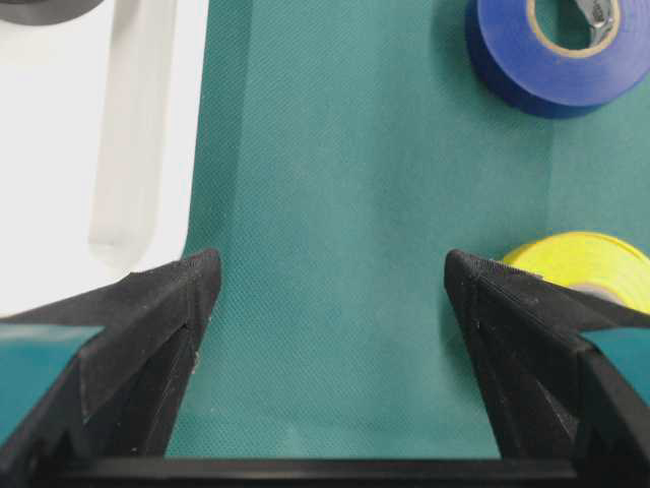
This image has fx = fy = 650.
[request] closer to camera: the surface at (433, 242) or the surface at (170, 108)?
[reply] surface at (170, 108)
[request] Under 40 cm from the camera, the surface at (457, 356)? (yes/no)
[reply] yes
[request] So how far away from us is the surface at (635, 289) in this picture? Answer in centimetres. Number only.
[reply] 23.4
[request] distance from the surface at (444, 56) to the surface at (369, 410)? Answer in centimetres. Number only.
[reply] 14.1
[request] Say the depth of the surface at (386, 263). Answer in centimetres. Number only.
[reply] 24.7
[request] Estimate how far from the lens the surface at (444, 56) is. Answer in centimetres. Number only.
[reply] 25.8
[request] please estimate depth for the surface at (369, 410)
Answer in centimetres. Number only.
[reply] 24.1
